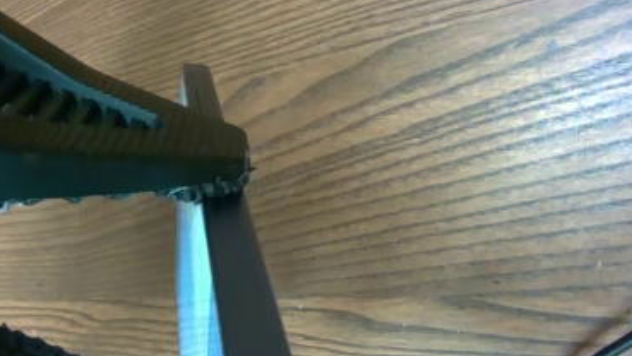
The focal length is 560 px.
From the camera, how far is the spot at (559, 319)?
About 9.0 inches from the camera.
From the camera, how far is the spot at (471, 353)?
About 9.6 inches from the camera.
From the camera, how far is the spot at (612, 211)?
About 8.8 inches from the camera.
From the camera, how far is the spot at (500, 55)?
About 9.7 inches from the camera.
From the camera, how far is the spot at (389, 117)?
About 10.6 inches from the camera.
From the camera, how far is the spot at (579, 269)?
About 9.0 inches from the camera.
